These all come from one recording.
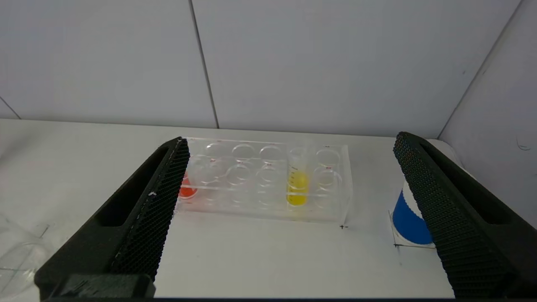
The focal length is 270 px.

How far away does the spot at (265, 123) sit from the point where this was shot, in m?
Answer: 0.488
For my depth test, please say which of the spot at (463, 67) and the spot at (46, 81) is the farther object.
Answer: spot at (46, 81)
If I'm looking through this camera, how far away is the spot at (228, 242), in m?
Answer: 0.347
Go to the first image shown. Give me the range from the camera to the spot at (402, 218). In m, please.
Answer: 0.321
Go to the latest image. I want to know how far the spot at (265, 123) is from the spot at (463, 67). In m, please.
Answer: 0.309
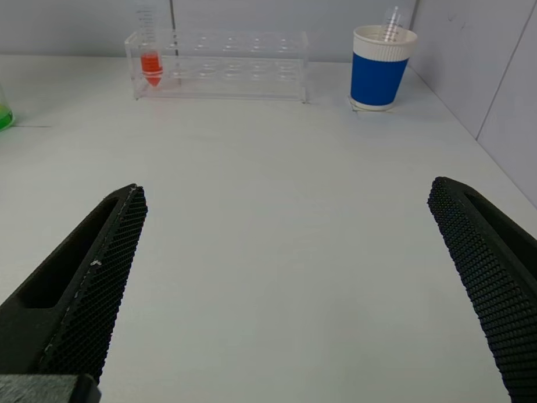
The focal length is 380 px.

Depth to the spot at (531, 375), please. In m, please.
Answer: 0.077
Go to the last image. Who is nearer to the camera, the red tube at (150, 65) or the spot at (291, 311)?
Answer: spot at (291, 311)
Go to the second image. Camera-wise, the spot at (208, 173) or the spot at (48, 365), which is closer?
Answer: spot at (48, 365)
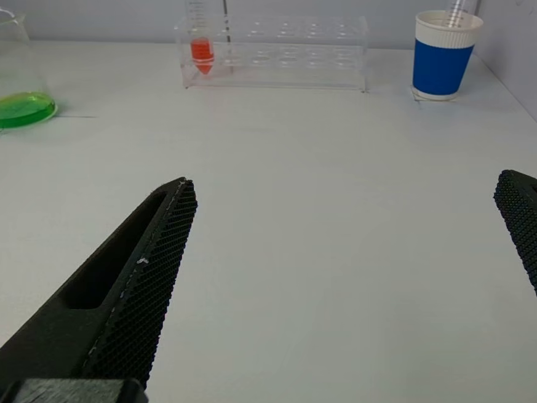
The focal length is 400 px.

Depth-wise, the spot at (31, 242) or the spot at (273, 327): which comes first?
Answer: spot at (273, 327)
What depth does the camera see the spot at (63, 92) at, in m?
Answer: 0.535
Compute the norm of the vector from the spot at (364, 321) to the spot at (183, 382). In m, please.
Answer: 0.109
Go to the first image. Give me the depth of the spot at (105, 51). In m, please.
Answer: 0.411
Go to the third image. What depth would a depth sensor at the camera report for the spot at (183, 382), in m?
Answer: 0.222
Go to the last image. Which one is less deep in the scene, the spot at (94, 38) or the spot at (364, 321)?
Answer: spot at (364, 321)
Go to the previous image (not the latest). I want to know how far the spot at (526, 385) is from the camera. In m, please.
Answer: 0.079
